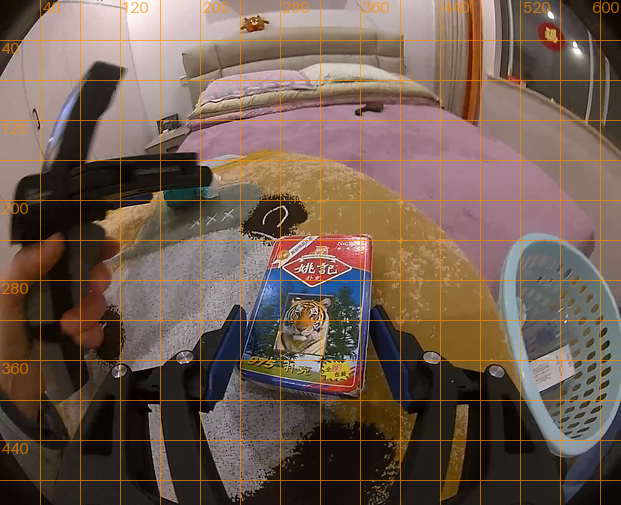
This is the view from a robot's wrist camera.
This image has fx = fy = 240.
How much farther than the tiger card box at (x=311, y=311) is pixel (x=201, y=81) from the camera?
approx. 1265 mm

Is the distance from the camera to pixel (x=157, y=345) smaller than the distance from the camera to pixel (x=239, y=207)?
yep

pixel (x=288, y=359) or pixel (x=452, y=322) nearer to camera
pixel (x=288, y=359)

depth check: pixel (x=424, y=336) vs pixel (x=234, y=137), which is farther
pixel (x=234, y=137)

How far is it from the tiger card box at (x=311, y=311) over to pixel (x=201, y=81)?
approx. 2044 mm

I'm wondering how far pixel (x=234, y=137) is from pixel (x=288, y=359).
approx. 1083 mm

